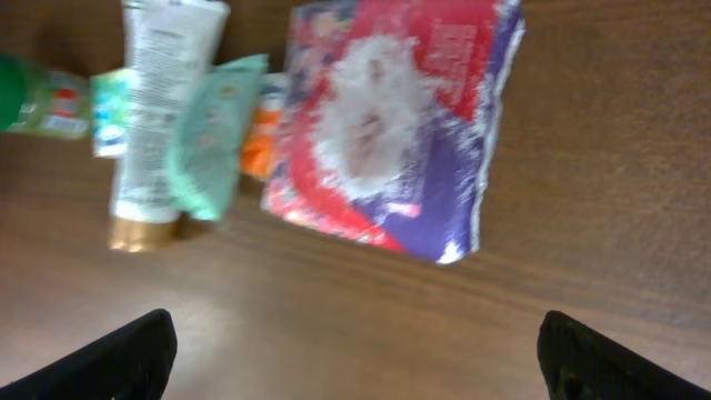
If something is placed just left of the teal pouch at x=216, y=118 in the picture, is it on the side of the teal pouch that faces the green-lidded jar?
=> Yes
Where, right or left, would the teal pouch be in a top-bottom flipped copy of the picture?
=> Left
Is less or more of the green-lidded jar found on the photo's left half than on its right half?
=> More
